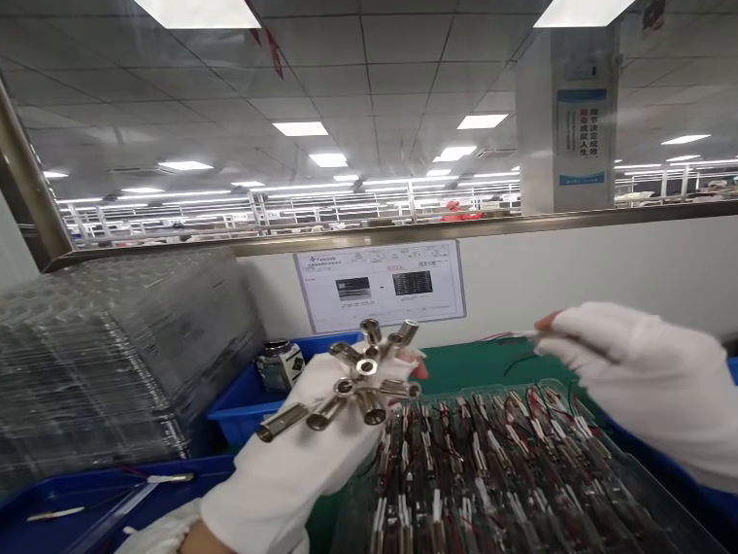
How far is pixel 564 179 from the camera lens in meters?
2.243

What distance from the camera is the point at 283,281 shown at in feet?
2.056

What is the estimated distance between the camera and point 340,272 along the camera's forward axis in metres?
0.613

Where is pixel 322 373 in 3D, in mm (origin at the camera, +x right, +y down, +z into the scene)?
(-22, 66, 167)

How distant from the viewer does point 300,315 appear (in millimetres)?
648

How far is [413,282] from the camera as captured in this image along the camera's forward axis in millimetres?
610

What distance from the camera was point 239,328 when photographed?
0.544m

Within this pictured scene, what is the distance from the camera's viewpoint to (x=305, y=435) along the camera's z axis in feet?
0.469

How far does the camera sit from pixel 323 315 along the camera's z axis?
0.644 meters

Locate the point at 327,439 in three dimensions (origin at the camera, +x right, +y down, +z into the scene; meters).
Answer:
(-0.016, 0.093, 0.140)

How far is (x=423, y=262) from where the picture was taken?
594mm
